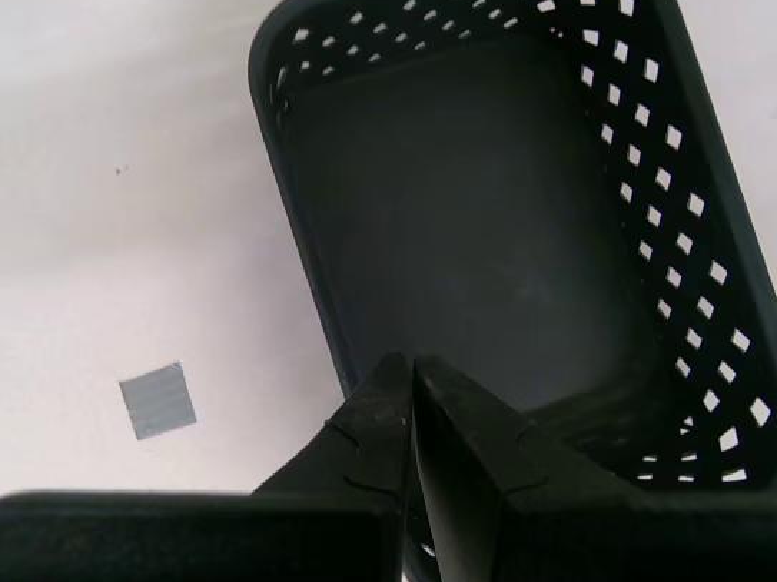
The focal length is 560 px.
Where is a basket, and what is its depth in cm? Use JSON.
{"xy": [515, 208], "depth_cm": 22.3}
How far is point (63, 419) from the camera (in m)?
0.207
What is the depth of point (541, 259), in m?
0.223
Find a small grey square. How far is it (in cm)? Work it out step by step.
Position in the image: (159, 401)
Edge pixels: (126, 412), (189, 391)
Apparent size = √((189 − 126)² + (412 − 391)²) = 66 px
Real size ≈ 2.5 cm
Distance from the camera = focal length × real size / apparent size = 560 × 2.5 / 66 = 21.2 cm
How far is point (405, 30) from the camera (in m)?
0.198
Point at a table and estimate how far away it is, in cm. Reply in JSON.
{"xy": [30, 150], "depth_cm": 21.0}
